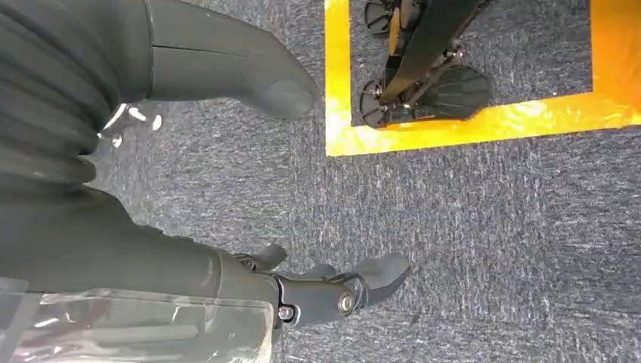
distance camera pixel (471, 165)
Answer in a sentence.
Pixel (471, 165) sits about 24.7in away.
distance camera pixel (512, 328)
Answer in a sentence.
Pixel (512, 328) sits about 22.5in away.
distance camera pixel (486, 17)
Answer in a sentence.
Pixel (486, 17) sits about 24.9in away.
distance camera pixel (604, 326)
Answer in a sentence.
Pixel (604, 326) sits about 20.4in away.
distance camera pixel (597, 344)
Answer in a sentence.
Pixel (597, 344) sits about 20.4in away.
distance camera pixel (299, 234)
Answer in a sentence.
Pixel (299, 234) sits about 31.2in away.
Distance from camera to pixel (422, 73): does it exceed 40in? Yes or no?
No
Tell me the distance between pixel (486, 17) and pixel (299, 234). Tell me briefly.
Straight line: 23.7in.
